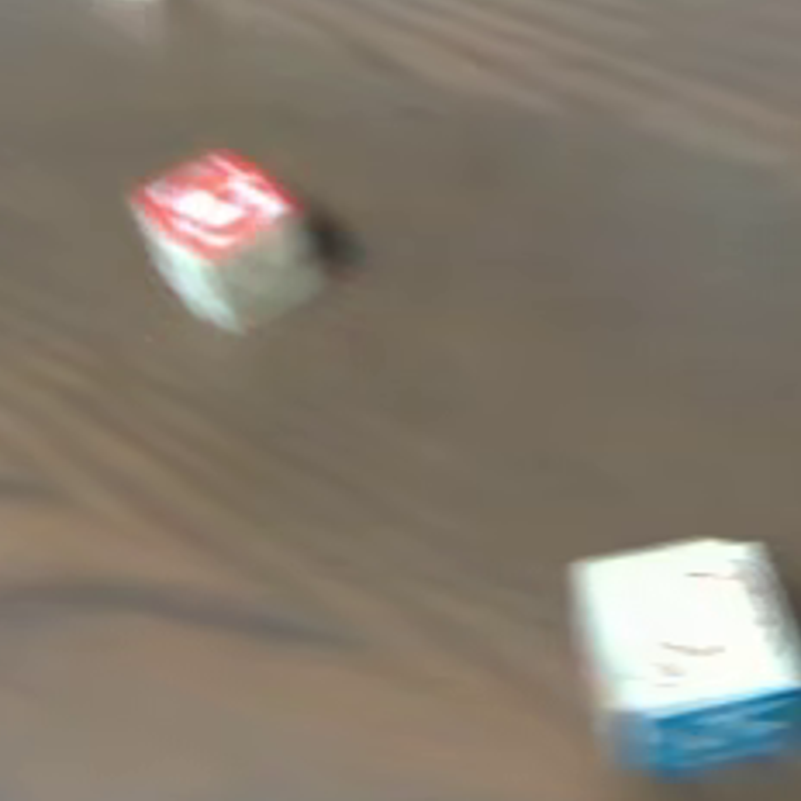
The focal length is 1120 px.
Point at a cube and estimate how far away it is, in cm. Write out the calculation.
Pixel: (695, 650)
Edge pixels: (674, 542), (718, 766)
Apparent size = √((718 − 674)² + (766 − 542)²) = 228 px
True size ≈ 4.2 cm
Depth = focal length × true size / apparent size = 1120 × 4.2 / 228 = 20.6 cm
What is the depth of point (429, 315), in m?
0.303
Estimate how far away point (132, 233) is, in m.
0.339
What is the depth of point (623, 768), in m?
0.218
